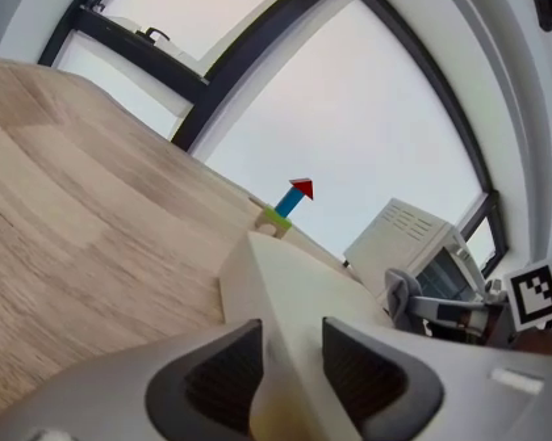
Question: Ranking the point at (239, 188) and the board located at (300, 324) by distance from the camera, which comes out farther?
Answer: The point at (239, 188) is the more distant one.

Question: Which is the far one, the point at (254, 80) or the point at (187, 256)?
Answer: My answer is the point at (254, 80).

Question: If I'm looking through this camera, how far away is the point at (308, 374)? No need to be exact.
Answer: 0.10 m, roughly.

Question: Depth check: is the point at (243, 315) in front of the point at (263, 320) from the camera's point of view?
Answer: no

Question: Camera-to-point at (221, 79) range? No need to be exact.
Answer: I'd say 0.62 m.

